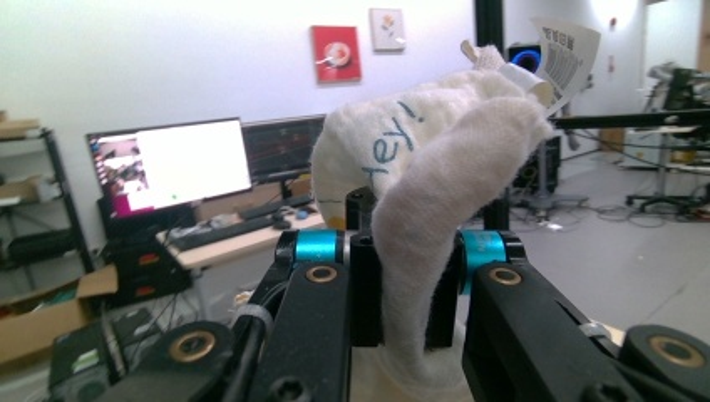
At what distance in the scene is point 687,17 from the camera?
14.101 ft

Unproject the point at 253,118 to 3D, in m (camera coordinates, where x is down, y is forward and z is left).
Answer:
(-0.655, 2.906, 0.803)

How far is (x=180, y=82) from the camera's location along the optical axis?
2596 mm

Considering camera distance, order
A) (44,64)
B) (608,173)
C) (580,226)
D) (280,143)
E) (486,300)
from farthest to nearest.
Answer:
1. (608,173)
2. (580,226)
3. (44,64)
4. (280,143)
5. (486,300)

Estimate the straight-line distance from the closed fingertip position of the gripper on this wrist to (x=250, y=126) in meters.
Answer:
1.81

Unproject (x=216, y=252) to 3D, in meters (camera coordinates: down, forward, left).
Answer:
(0.206, 1.422, 0.538)

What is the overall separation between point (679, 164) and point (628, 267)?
2385 mm

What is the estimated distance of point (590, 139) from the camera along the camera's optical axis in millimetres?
4837

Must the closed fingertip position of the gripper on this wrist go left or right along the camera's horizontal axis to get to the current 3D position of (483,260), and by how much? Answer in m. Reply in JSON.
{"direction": "right", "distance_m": 0.019}

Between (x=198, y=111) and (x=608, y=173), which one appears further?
(x=608, y=173)

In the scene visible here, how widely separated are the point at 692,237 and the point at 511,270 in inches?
133.11

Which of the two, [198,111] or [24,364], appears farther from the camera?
[198,111]

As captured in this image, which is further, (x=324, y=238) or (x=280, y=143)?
(x=280, y=143)

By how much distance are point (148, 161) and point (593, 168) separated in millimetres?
5169

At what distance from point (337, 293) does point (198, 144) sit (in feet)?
5.54

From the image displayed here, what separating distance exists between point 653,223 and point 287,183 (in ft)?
9.40

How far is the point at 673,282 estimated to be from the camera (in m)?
1.98

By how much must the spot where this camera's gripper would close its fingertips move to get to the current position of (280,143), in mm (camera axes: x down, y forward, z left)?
(-300, 1773, 391)

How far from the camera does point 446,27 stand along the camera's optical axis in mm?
3818

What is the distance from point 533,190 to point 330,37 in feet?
8.17

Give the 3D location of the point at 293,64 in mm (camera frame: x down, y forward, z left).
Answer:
(-1128, 3019, 499)

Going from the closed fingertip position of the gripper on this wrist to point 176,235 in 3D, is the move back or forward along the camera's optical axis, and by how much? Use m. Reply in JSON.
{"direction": "forward", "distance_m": 1.539}

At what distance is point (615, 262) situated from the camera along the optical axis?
228.1cm

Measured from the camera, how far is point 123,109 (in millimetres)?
2450

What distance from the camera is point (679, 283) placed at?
196.4 centimetres

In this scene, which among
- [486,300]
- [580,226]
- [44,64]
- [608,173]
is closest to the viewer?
[486,300]

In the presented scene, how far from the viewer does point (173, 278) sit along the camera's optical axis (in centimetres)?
252.7
